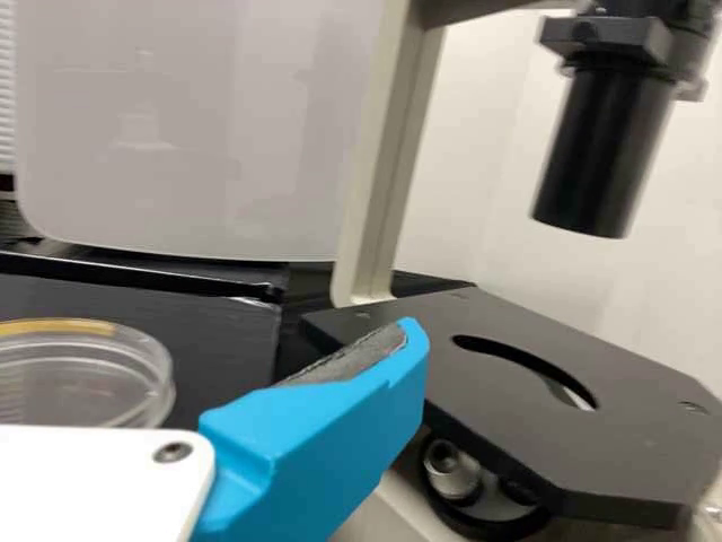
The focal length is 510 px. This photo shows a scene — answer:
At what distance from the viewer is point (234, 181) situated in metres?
0.40

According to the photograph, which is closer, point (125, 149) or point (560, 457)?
point (560, 457)

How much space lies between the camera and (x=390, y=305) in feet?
1.04

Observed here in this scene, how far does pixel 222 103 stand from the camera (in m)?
0.38

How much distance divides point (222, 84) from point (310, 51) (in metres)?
0.07

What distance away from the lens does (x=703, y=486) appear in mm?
187

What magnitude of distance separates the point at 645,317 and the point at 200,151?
53.7 cm

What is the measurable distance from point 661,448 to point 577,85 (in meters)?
0.16

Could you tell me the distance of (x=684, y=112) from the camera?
58.8 cm

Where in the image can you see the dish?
(126,367)

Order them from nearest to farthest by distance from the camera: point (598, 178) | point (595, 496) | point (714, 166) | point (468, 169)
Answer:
point (595, 496) → point (598, 178) → point (714, 166) → point (468, 169)

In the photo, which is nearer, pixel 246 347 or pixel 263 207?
pixel 246 347

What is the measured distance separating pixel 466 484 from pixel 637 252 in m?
0.52

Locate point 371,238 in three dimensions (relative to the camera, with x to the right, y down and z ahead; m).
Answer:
(0.008, -0.021, 0.348)

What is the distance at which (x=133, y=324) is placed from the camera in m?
0.28

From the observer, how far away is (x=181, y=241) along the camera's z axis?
406 millimetres

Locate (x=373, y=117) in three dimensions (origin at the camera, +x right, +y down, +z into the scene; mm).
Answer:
(9, -97, 325)

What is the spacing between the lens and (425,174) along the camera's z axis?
0.92 meters
